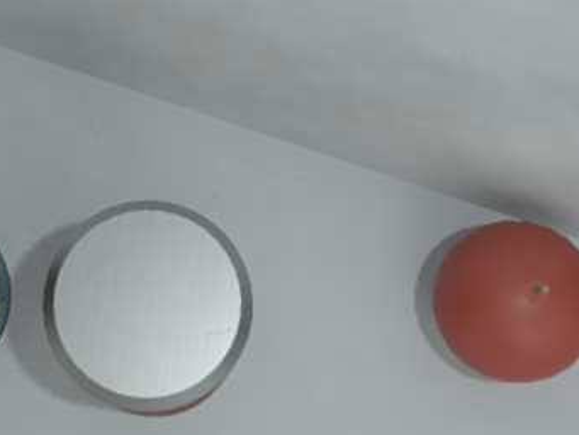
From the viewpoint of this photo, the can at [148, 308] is 35.8 cm away.
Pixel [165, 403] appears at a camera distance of 35.6 cm.
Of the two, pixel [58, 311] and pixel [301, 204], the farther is pixel [301, 204].
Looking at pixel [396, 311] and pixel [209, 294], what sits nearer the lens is pixel [209, 294].
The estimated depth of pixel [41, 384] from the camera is 47.0 cm.
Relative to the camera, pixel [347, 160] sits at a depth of 49.7 cm.
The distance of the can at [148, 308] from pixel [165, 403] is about 2.9 cm.
